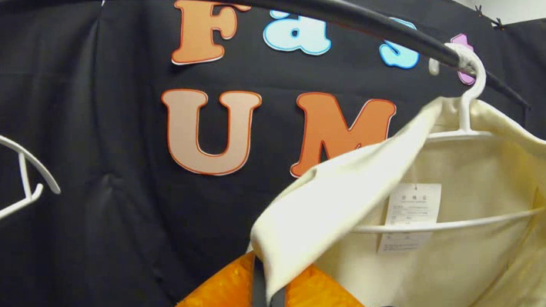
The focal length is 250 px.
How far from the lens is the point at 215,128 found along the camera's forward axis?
0.754 meters

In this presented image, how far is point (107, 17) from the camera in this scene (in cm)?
62.5

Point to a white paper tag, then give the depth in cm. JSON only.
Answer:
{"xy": [410, 215], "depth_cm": 19.5}

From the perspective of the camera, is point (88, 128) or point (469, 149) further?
point (88, 128)

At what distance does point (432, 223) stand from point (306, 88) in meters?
0.634

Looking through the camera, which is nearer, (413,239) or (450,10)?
(413,239)

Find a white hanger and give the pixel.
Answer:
(471, 93)

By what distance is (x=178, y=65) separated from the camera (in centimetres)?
71.7

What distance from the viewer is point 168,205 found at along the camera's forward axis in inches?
32.85

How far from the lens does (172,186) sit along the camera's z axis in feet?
2.673

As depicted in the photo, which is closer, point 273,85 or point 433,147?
point 433,147

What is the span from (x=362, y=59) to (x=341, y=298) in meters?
0.834

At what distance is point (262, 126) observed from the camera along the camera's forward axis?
75.4 cm

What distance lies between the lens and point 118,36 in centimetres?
66.7

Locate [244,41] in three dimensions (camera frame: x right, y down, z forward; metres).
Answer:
(-0.092, -0.412, 0.723)

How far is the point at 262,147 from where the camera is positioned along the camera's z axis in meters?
0.766

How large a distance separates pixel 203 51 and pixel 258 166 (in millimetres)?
459

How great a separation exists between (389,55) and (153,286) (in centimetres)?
141.2

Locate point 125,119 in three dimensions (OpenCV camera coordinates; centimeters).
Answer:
(-51.4, -12.7, 74.4)
